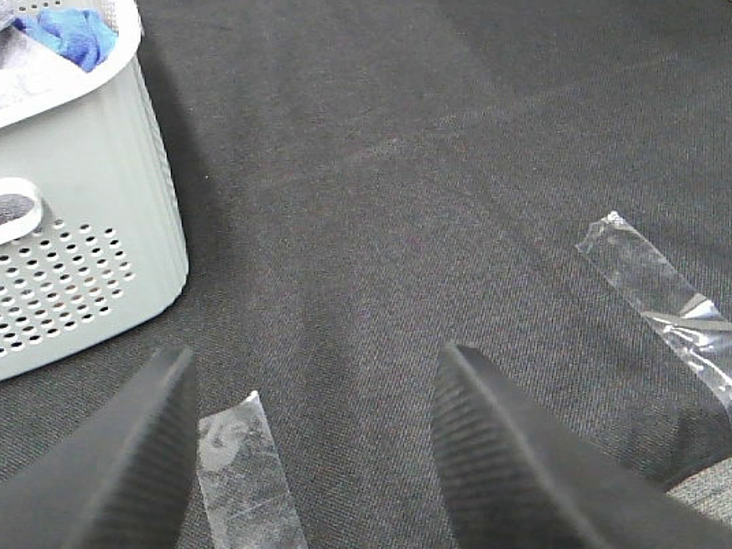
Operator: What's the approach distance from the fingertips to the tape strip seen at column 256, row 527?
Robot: 0.175 meters.
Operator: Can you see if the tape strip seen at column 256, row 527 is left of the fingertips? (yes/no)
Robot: Yes.
